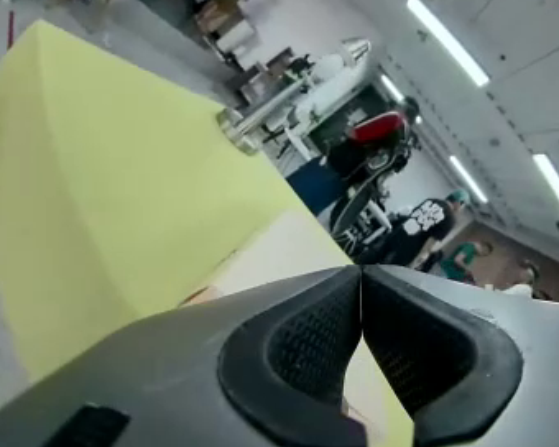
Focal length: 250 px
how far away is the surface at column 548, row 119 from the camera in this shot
1.43 m.

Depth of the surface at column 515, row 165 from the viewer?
2.62 m.

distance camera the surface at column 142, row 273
0.24 m.

